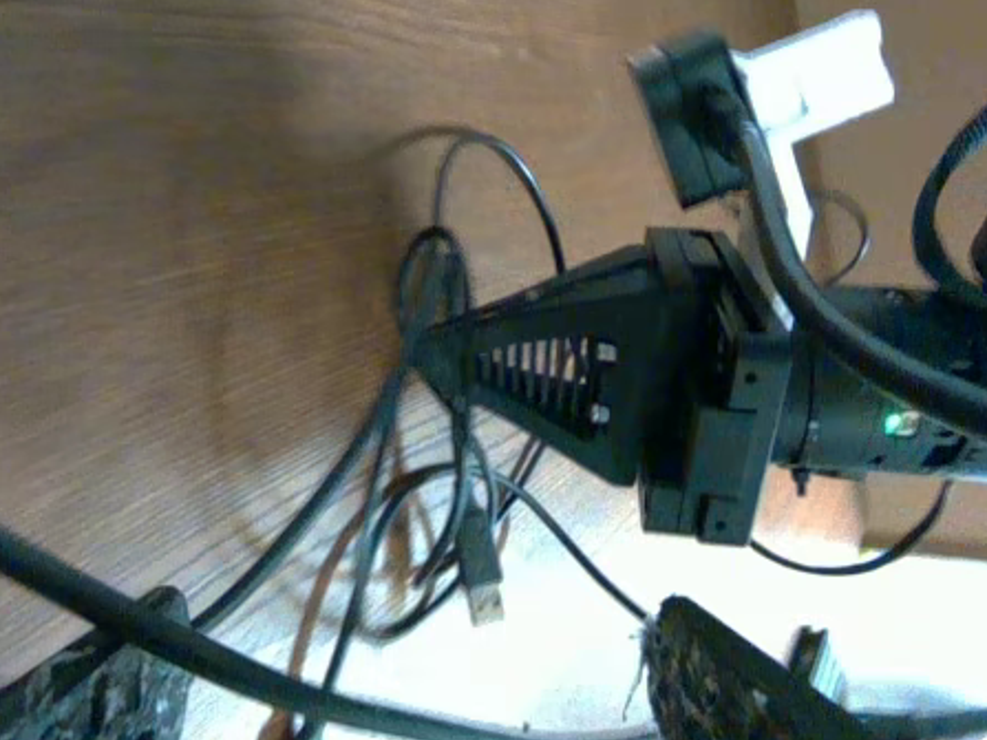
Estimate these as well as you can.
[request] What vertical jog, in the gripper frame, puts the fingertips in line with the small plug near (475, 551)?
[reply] Down by 9.5cm.
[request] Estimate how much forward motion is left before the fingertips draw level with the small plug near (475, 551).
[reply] 13.1cm.
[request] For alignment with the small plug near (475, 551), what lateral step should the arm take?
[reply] Right by 1.4cm.
